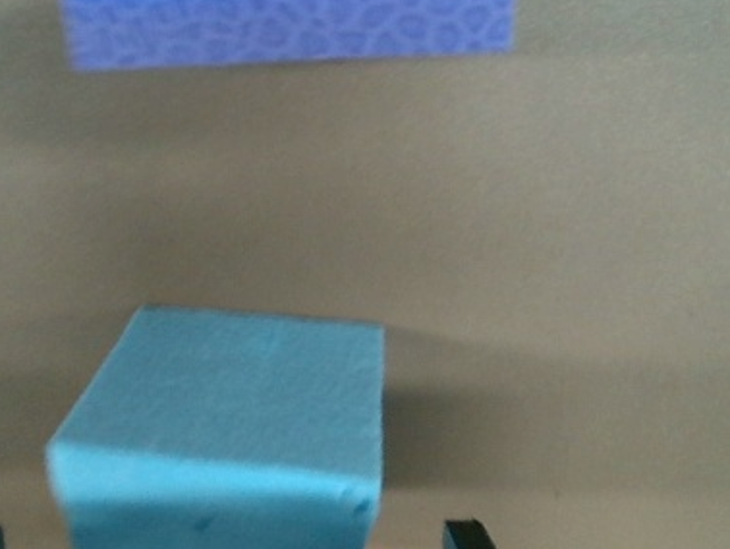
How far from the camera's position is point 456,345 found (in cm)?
18.3

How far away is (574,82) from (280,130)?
62mm

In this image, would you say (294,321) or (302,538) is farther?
(294,321)

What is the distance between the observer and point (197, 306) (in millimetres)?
180

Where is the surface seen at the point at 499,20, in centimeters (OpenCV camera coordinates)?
(2.6, -5.1, 15.4)

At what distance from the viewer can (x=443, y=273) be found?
17.6 cm

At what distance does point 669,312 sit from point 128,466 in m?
0.124

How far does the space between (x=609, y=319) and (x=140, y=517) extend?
0.113 metres

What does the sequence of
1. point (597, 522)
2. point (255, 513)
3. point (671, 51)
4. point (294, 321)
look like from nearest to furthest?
point (255, 513) → point (671, 51) → point (294, 321) → point (597, 522)

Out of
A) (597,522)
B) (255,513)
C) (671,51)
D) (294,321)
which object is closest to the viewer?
(255,513)

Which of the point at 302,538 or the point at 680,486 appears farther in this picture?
the point at 680,486

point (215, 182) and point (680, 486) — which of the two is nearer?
point (215, 182)

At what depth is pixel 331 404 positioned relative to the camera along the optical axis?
152 mm

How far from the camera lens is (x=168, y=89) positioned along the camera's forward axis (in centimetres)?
16.0

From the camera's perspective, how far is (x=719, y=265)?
17.4cm

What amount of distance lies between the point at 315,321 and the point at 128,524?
0.215 ft

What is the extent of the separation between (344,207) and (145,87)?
0.168 ft

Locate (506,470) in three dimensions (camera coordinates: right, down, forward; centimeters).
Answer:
(3.6, 5.0, 19.7)

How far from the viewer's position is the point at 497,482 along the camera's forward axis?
198 mm

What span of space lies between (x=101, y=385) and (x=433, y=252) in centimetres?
7.9

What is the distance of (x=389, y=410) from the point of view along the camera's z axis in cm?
19.1

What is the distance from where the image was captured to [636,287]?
176mm

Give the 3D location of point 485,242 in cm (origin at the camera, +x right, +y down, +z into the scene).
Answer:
(2.7, -0.7, 17.3)
